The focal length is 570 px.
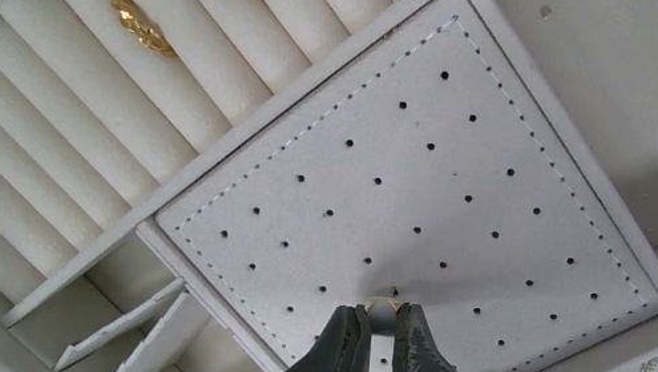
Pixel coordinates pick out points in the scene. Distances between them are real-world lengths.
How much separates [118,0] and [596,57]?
0.123m

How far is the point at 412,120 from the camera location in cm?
13.6

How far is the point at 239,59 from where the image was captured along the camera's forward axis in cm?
15.0

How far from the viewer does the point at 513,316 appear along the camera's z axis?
0.146m

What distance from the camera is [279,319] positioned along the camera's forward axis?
0.165 meters

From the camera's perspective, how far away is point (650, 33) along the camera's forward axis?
0.467ft

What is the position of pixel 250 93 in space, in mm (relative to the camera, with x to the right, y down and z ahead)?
(-19, -23, 151)

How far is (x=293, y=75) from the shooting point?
14.7 centimetres

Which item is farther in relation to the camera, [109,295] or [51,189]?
[109,295]

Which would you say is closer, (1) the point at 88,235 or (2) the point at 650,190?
(2) the point at 650,190

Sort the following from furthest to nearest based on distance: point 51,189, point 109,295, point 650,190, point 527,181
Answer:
point 109,295 > point 51,189 > point 650,190 > point 527,181

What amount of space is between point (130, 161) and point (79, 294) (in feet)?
0.227

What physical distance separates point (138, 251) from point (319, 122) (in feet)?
0.332

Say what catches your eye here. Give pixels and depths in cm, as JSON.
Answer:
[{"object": "dotted panel", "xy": [428, 162], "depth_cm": 13.9}, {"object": "tiny stud", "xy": [380, 308], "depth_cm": 13.4}]

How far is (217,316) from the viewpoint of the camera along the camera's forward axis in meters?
0.168

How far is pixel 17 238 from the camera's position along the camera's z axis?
184mm

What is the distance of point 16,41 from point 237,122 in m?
0.061

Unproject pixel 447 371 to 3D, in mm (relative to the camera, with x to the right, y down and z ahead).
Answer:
(20, 31, 93)
